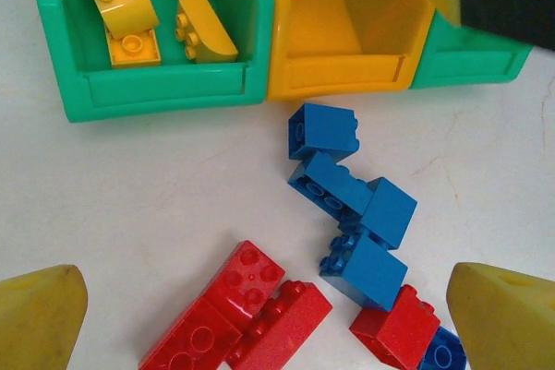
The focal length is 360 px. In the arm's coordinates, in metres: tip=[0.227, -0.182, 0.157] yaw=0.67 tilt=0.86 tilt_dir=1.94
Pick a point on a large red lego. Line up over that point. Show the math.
Large red lego: at (398, 335)
Spot straight below the gripper: (191, 283)
Gap right in the image ~ 0.121 m
Gap up in the image ~ -0.031 m
Image right, in the arm's axes = (cos(yaw), sin(yaw)) = (cos(0.67), sin(0.67)) = (0.784, 0.621)
Image up, in the arm's axes = (-sin(yaw), cos(yaw)) = (-0.621, 0.784)
Move = gap right * image right + gap up * image up = 0.121 * (0.784, 0.621) + (-0.031) * (-0.621, 0.784) = (0.114, 0.051) m
Goal = tip + move = (0.227, -0.182) + (0.114, 0.051) = (0.341, -0.131) m
Distance to move = sqrt(0.114**2 + 0.051**2) = 0.125 m
Lined up already (within 0.02 m)? 0.125 >= 0.02, so no
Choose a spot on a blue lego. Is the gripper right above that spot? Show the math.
Blue lego: at (324, 129)
Spot straight below the gripper: (191, 283)
Gap right in the image ~ 0.079 m
Gap up in the image ~ 0.097 m
Image right, in the arm's axes = (cos(yaw), sin(yaw)) = (cos(0.67), sin(0.67)) = (0.784, 0.621)
Image up, in the arm's axes = (-sin(yaw), cos(yaw)) = (-0.621, 0.784)
Move = gap right * image right + gap up * image up = 0.079 * (0.784, 0.621) + 0.097 * (-0.621, 0.784) = (0.002, 0.125) m
Goal = tip + move = (0.227, -0.182) + (0.002, 0.125) = (0.229, -0.057) m
Distance to move = sqrt(0.002**2 + 0.125**2) = 0.125 m
Lined up (within 0.02 m)? 0.125 >= 0.02, so no
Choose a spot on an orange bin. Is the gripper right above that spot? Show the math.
Orange bin: at (348, 35)
Spot straight below the gripper: (191, 283)
Gap right in the image ~ 0.123 m
Gap up in the image ~ 0.202 m
Image right, in the arm's axes = (cos(yaw), sin(yaw)) = (cos(0.67), sin(0.67)) = (0.784, 0.621)
Image up, in the arm's axes = (-sin(yaw), cos(yaw)) = (-0.621, 0.784)
Move = gap right * image right + gap up * image up = 0.123 * (0.784, 0.621) + 0.202 * (-0.621, 0.784) = (-0.029, 0.235) m
Goal = tip + move = (0.227, -0.182) + (-0.029, 0.235) = (0.198, 0.053) m
Distance to move = sqrt((-0.029)**2 + 0.235**2) = 0.237 m
Lined up (within 0.02 m)? 0.237 >= 0.02, so no
